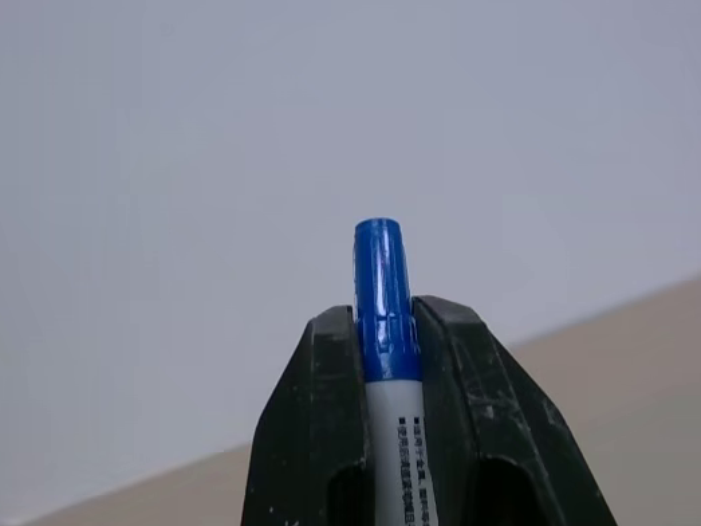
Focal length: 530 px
From where this photo was taken, how far away is the spot at pixel (256, 459) (centimetres)?
=> roughly 6.4 centimetres
Estimate how far from the lens the spot at pixel (456, 310) is. In centimetres, please.
=> roughly 8.9 centimetres
I want to know how far the spot at pixel (355, 372) is from the camera. In centimetres, please.
=> roughly 7.1 centimetres
Give me the range from the camera to the spot at pixel (393, 485). In centimetres, please.
=> roughly 7.9 centimetres
Work out how far the spot at pixel (449, 397) is from the camera's viewpoint. In centimetres, please.
=> roughly 7.0 centimetres
How far is the spot at pixel (355, 372) located from the spot at pixel (256, 459) (centimetres)?
=> roughly 1.7 centimetres
Let me check the distance from the spot at pixel (581, 470) to the spot at pixel (449, 397). In centimetres, please.
=> roughly 1.7 centimetres
